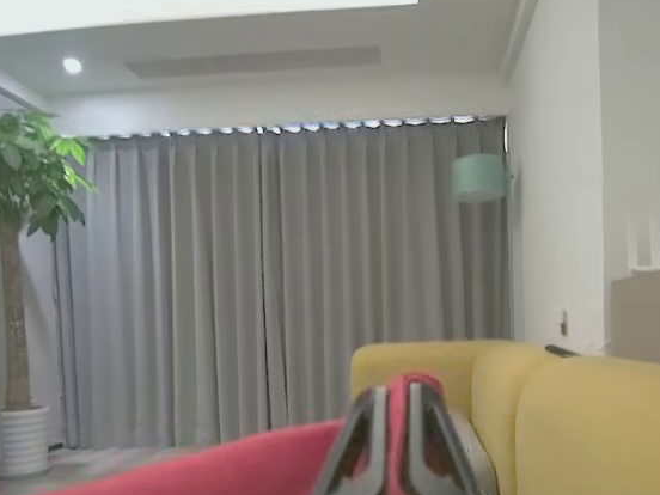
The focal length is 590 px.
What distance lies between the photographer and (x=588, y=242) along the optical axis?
6.195 ft

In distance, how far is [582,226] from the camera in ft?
6.407

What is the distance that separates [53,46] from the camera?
11.860ft

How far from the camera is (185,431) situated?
3.743 metres

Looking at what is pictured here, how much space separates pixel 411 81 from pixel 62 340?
2747mm

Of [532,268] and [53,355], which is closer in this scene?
[532,268]

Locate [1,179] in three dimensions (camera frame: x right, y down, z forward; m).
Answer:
(-1.633, -0.320, 3.215)

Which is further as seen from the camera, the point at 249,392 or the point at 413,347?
the point at 249,392

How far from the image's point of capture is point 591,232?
73.35 inches

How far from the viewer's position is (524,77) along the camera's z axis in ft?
10.334

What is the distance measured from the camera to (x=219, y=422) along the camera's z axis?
146.55 inches

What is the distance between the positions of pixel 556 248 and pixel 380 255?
150.6 cm

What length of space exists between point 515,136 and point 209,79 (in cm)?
191.3

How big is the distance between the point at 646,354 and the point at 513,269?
2.021 m

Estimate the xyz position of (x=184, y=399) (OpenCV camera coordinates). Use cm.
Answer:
(-93.1, 97.6, 377.5)

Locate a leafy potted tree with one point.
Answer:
[10, 273]

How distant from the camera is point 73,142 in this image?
3457 millimetres
